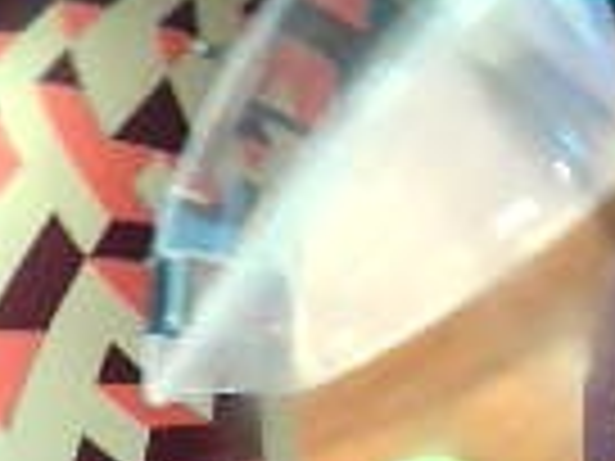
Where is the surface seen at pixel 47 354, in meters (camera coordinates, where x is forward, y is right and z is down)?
(1.240, -1.124, 0.455)

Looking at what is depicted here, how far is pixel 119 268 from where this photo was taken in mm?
1848

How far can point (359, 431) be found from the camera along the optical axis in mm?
279

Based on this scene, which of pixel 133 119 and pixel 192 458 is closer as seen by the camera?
pixel 192 458

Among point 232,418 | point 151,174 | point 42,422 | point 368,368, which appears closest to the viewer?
point 368,368

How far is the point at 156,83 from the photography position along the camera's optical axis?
2134mm

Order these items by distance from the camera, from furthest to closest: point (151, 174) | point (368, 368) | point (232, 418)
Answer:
point (151, 174)
point (232, 418)
point (368, 368)

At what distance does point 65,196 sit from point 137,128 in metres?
0.590

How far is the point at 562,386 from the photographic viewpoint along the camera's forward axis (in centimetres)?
16.0

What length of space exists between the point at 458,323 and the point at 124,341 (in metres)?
1.698

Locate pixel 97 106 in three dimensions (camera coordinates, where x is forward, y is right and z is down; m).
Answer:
(1.923, -1.223, -0.785)

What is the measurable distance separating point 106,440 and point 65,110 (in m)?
1.760

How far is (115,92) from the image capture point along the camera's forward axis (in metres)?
1.988

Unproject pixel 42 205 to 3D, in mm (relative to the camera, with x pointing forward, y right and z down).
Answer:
(1691, -1423, -212)

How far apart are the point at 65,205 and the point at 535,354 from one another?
2.198m

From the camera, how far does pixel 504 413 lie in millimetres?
183

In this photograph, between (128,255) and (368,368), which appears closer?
(368,368)

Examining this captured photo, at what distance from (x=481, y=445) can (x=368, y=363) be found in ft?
0.427

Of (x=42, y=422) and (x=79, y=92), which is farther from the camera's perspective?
(x=79, y=92)

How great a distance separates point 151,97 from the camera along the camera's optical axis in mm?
2128

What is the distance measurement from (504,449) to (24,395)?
1571 mm

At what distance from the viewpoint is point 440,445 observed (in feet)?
0.689

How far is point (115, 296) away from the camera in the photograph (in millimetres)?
1704
